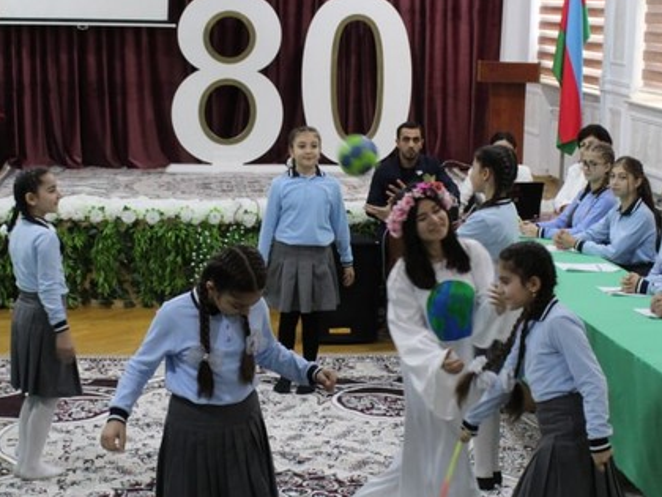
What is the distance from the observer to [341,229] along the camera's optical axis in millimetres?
7803

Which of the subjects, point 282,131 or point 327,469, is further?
point 282,131

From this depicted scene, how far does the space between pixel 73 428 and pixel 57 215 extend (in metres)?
2.62

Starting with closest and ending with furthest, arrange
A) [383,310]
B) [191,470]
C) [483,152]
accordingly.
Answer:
[191,470] < [483,152] < [383,310]

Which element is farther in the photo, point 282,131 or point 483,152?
point 282,131

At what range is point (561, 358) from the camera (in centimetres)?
444

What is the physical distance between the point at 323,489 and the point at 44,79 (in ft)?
24.5

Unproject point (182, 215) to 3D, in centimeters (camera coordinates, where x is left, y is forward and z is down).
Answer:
(101, 942, -22)

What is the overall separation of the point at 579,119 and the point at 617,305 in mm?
4110

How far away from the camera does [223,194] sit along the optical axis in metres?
11.0

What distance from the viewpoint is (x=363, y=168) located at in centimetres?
827

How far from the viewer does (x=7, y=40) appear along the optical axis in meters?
12.5

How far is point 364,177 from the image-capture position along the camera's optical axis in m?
11.7

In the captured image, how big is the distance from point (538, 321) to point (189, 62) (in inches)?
324

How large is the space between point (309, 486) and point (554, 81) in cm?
662

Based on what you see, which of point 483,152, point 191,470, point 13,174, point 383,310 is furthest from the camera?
point 13,174

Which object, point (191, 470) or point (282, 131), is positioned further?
point (282, 131)

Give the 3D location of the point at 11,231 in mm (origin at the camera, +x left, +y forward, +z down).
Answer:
(1413, 6144, -77)

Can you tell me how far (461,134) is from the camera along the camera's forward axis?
43.8 ft

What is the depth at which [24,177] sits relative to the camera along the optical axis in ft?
19.4

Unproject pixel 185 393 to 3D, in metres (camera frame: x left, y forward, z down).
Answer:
(0.45, 4.32, 0.45)

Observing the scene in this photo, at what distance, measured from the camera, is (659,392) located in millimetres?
5293

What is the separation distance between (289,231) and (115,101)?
18.5ft
